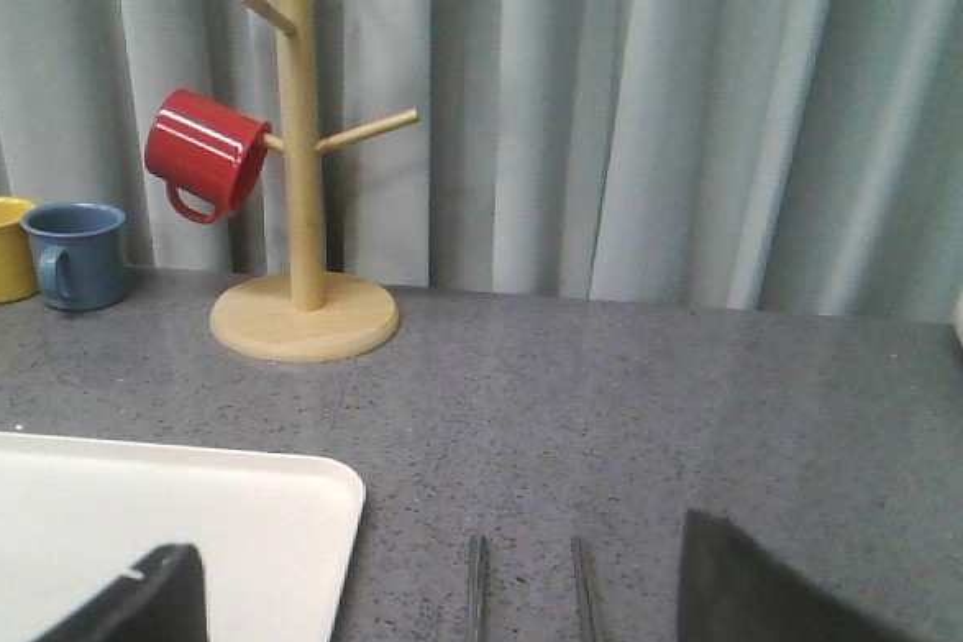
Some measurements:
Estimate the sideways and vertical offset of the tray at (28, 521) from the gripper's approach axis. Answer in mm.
Left: 218 mm, down: 152 mm
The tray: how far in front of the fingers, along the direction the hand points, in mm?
276 mm
